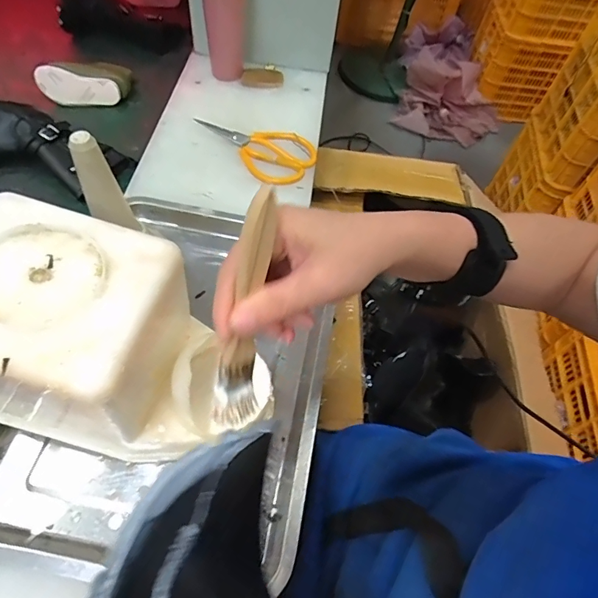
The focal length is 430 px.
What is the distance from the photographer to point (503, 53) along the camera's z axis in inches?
81.09

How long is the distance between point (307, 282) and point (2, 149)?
60.7 centimetres

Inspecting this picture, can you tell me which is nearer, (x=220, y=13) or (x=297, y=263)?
(x=297, y=263)

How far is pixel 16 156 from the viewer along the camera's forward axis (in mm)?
621

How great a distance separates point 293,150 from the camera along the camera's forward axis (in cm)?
62.9

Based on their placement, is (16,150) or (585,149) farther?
(585,149)

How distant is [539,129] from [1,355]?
1.744 m

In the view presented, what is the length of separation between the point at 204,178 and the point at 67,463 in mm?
384

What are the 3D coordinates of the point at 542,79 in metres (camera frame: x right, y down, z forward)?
(1.224, -1.101, 2.170)

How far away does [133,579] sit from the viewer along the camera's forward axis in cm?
20.7

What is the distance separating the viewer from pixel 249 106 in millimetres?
702

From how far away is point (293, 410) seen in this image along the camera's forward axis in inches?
16.92

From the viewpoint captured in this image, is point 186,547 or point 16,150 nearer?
point 186,547

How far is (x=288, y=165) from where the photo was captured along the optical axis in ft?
2.017

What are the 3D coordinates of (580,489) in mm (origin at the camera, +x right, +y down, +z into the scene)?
(138, 94, 212)

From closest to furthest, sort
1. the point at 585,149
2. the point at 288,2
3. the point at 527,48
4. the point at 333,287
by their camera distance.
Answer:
the point at 333,287 → the point at 288,2 → the point at 585,149 → the point at 527,48

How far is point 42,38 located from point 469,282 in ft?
3.202

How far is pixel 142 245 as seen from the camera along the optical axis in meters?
0.314

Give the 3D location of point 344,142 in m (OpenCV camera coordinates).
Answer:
(0.200, -0.688, 1.905)

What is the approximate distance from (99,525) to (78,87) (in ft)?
2.198

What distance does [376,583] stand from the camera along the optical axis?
33.4 centimetres

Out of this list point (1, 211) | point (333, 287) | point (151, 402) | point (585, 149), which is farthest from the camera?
point (585, 149)

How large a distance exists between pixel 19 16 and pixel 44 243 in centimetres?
94.3
